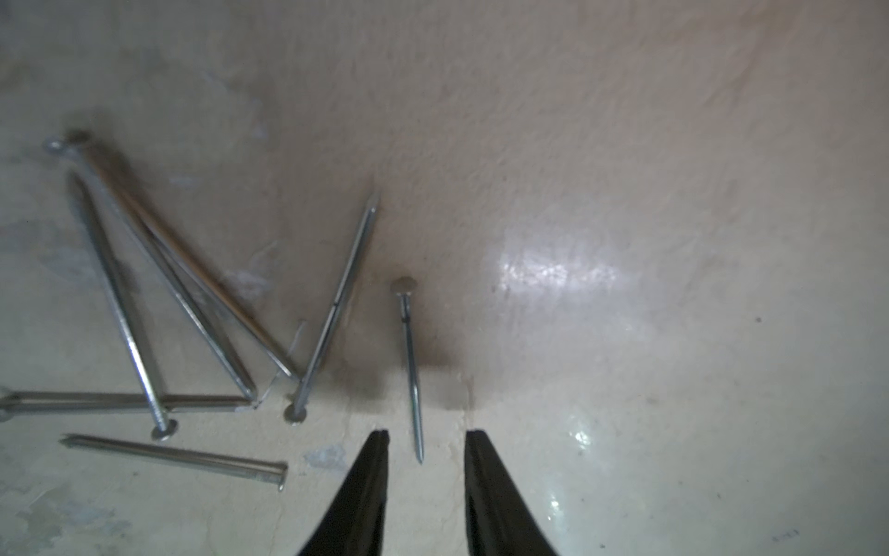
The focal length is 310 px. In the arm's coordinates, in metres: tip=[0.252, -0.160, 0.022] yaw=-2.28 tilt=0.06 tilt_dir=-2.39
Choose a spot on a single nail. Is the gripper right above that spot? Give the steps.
Single nail: pixel (409, 366)
Going straight down, the gripper lands at: (431, 416)
Error right in the picture ≈ -0.006 m
Error up in the picture ≈ 0.021 m
Picture right, in the arm's axes = (cos(yaw), sin(yaw)) = (cos(-2.28), sin(-2.28)) = (-0.651, -0.759)
Picture up, in the arm's axes = (-sin(yaw), cos(yaw)) = (0.759, -0.651)
Move = error right · picture right + error up · picture up = -0.006 · (-0.651, -0.759) + 0.021 · (0.759, -0.651) = (0.020, -0.009) m
Target = tip + move = (0.252, -0.160) + (0.020, -0.009) = (0.272, -0.169) m
Length of the move = √(0.020² + (-0.009)²) = 0.022 m
Lined up (within 0.02 m)? 0.022 ≥ 0.02, so no
